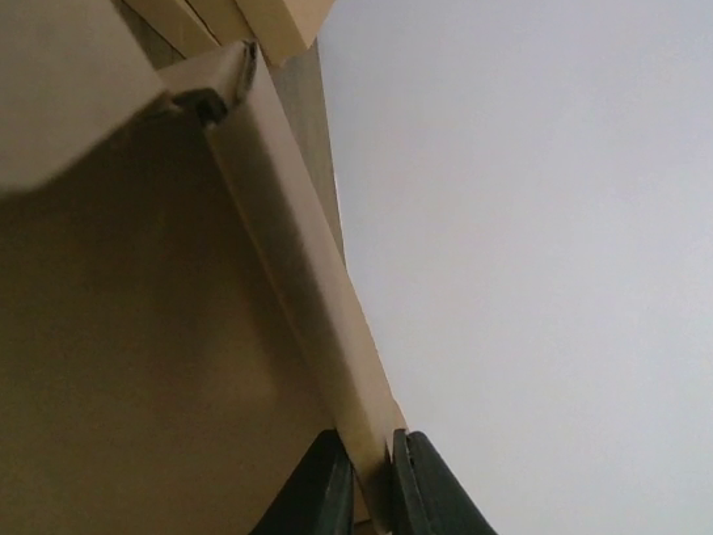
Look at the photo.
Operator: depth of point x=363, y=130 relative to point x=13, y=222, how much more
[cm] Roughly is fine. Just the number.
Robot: 50
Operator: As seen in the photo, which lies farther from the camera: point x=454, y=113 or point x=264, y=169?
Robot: point x=454, y=113
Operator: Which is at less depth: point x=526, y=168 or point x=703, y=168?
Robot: point x=703, y=168
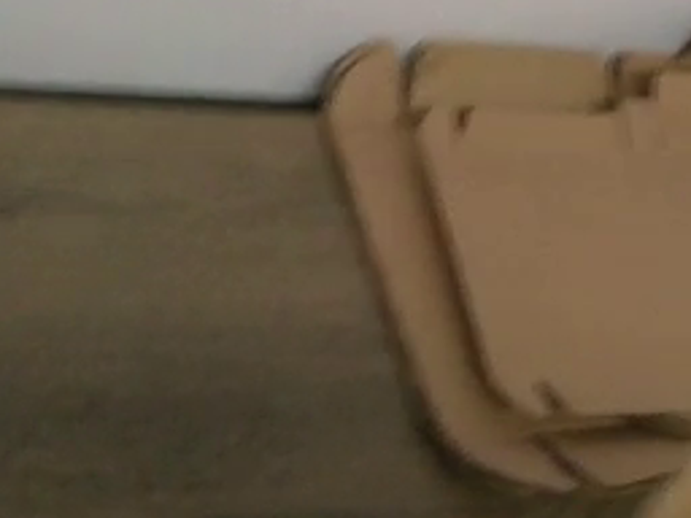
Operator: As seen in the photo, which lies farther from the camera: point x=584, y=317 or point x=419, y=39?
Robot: point x=419, y=39
